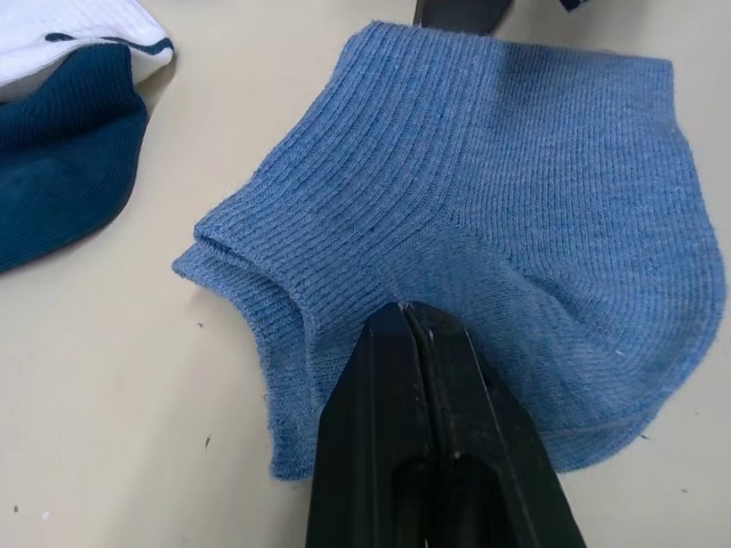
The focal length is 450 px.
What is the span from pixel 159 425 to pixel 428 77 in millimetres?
108

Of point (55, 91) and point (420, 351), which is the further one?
point (55, 91)

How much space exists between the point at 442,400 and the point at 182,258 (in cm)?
6.4

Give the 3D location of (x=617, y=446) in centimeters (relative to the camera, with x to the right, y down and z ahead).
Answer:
(4.7, 3.2, 8.4)

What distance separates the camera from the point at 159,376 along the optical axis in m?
0.110

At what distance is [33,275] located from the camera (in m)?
0.129

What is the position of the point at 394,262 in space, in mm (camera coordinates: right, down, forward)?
(7, -3, 99)

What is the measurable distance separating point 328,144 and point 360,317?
0.043 m

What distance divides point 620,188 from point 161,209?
4.87 inches

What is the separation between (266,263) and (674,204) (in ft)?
0.285

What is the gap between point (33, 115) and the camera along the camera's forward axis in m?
0.137

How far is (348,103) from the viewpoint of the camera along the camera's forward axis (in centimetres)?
11.1

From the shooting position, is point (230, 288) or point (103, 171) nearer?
point (230, 288)

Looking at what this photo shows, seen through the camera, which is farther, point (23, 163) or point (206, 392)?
point (23, 163)

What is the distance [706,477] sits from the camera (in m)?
0.086

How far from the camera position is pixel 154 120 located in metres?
0.156

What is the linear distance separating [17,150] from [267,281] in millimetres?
106

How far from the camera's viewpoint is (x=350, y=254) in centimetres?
9.7

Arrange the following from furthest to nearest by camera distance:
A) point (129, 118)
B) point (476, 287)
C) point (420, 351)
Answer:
1. point (129, 118)
2. point (476, 287)
3. point (420, 351)

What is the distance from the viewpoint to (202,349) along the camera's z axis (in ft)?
0.365

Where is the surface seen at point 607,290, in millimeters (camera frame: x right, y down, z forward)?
(48, 3, 90)

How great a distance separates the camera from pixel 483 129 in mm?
115

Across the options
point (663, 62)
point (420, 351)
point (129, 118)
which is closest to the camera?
point (420, 351)
